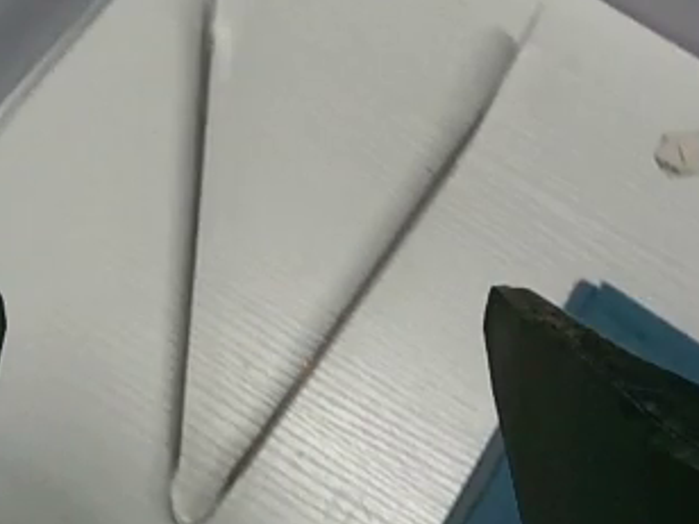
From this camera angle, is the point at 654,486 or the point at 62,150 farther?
the point at 62,150

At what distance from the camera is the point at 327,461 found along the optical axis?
371 millimetres

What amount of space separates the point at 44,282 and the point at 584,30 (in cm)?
28.3

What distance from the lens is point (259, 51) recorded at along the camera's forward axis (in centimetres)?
41.4

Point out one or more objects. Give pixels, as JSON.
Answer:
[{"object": "thin V-shaped wire", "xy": [189, 336]}]

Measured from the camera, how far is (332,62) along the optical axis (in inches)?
16.46

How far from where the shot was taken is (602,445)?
10.1 cm

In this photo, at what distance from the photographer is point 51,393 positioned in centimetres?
36.2

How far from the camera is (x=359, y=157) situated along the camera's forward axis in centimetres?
40.8

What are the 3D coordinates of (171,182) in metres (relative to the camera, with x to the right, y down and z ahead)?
(-0.080, -0.036, 0.392)

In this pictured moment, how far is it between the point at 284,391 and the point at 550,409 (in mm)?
264

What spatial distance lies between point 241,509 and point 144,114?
0.18 m

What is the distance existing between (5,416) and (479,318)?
0.20 metres

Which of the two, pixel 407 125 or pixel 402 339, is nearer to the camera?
pixel 402 339

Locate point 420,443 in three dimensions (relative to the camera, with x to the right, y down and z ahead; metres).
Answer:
(0.029, 0.075, 0.379)

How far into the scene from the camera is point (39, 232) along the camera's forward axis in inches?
14.90

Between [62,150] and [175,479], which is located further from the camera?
[62,150]

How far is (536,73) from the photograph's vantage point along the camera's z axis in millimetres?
432
